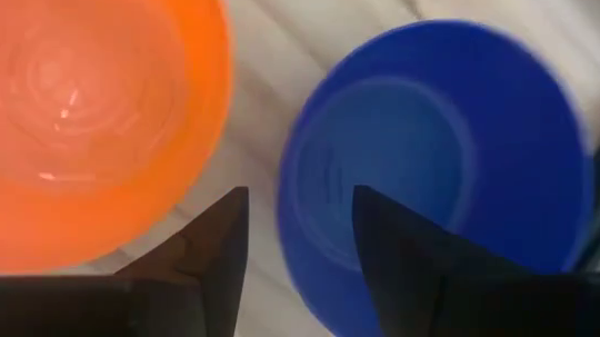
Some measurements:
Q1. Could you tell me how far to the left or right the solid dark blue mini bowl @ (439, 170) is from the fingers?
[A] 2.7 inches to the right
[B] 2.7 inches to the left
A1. [A] 2.7 inches to the right

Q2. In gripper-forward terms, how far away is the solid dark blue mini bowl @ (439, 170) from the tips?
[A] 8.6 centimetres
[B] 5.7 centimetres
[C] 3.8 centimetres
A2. [B] 5.7 centimetres

